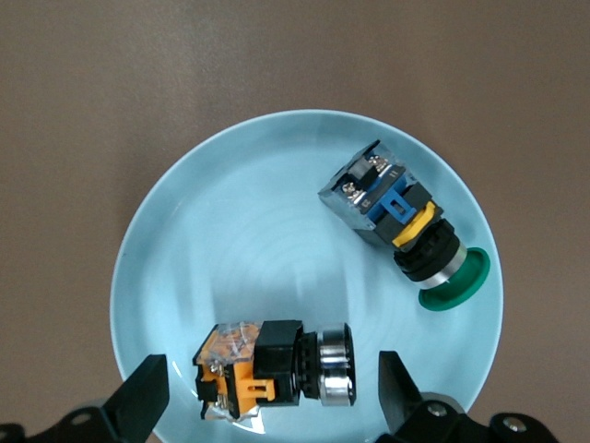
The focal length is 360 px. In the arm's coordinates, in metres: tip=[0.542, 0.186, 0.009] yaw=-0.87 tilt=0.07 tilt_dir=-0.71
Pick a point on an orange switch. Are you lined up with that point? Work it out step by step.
Orange switch: at (263, 369)
Spot straight below the gripper: (275, 360)
Offset right in the picture ≈ -0.005 m
Offset up in the picture ≈ 0.005 m (measured parallel to the ground, though from here the point appears below the landing spot)
Picture right, in the arm's axes = (cos(yaw), sin(yaw)) = (cos(-0.87), sin(-0.87)) = (0.645, -0.764)
Picture up, in the arm's axes = (-sin(yaw), cos(yaw)) = (0.764, 0.645)
Move = offset right * picture right + offset up * picture up = -0.005 * (0.645, -0.764) + 0.005 * (0.764, 0.645) = (0.001, 0.007) m
Target = tip + move = (0.542, 0.186) + (0.001, 0.007) = (0.543, 0.193) m
Length of the move = sqrt(0.001^2 + 0.007^2) = 0.007 m
Lined up (within 0.02 m)? 0.007 < 0.02, so yes
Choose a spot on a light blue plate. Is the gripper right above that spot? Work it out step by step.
Light blue plate: at (194, 231)
Spot straight below the gripper: (275, 360)
Offset right in the picture ≈ -0.038 m
Offset up in the picture ≈ 0.058 m
Picture right, in the arm's axes = (cos(yaw), sin(yaw)) = (cos(-0.87), sin(-0.87)) = (0.645, -0.764)
Picture up, in the arm's axes = (-sin(yaw), cos(yaw)) = (0.764, 0.645)
Move = offset right * picture right + offset up * picture up = -0.038 * (0.645, -0.764) + 0.058 * (0.764, 0.645) = (0.020, 0.066) m
Target = tip + move = (0.542, 0.186) + (0.020, 0.066) = (0.562, 0.252) m
Length of the move = sqrt(0.020^2 + 0.066^2) = 0.069 m
Lined up (within 0.02 m)? 0.069 >= 0.02, so no
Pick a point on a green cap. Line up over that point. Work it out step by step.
Green cap: at (463, 285)
Spot straight below the gripper: (275, 360)
Offset right in the picture ≈ 0.084 m
Offset up in the picture ≈ 0.034 m
Picture right, in the arm's axes = (cos(yaw), sin(yaw)) = (cos(-0.87), sin(-0.87)) = (0.645, -0.764)
Picture up, in the arm's axes = (-sin(yaw), cos(yaw)) = (0.764, 0.645)
Move = offset right * picture right + offset up * picture up = 0.084 * (0.645, -0.764) + 0.034 * (0.764, 0.645) = (0.080, -0.042) m
Target = tip + move = (0.542, 0.186) + (0.080, -0.042) = (0.622, 0.144) m
Length of the move = sqrt(0.080^2 + (-0.042)^2) = 0.090 m
Lined up to begin with (within 0.02 m)? 0.090 >= 0.02, so no
